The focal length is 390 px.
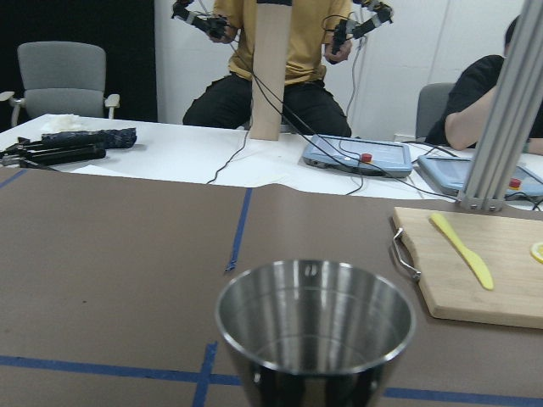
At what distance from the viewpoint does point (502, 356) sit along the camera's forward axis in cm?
38.8

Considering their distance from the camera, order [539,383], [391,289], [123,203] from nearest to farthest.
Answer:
1. [391,289]
2. [539,383]
3. [123,203]

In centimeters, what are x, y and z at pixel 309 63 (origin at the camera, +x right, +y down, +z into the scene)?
(15.2, -58.1, 160.7)

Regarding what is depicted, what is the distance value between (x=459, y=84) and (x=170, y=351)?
1.42 meters

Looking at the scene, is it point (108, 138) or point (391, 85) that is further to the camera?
point (391, 85)

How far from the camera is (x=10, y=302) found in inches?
16.10

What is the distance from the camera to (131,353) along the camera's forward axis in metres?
0.36

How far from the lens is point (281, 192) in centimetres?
69.2

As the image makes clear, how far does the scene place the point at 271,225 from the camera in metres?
0.59

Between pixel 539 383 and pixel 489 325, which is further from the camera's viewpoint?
pixel 489 325

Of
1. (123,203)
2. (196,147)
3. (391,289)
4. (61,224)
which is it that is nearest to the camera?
(391,289)

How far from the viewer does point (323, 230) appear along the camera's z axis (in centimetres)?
58.4

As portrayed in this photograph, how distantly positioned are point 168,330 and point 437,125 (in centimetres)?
136.2

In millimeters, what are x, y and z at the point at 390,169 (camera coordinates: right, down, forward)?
(314, -97, 1043)

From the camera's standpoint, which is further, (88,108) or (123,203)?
(88,108)

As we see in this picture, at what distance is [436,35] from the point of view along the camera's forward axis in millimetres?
2309

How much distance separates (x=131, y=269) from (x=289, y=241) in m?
0.21

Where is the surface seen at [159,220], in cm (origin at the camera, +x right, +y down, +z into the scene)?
(-16.4, 2.2, 57.7)

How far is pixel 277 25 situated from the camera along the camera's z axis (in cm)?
112.8

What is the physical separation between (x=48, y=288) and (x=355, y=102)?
232.0cm

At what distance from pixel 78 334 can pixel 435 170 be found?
0.94 meters

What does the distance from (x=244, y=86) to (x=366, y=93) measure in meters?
1.17

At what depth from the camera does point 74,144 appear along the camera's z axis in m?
0.99
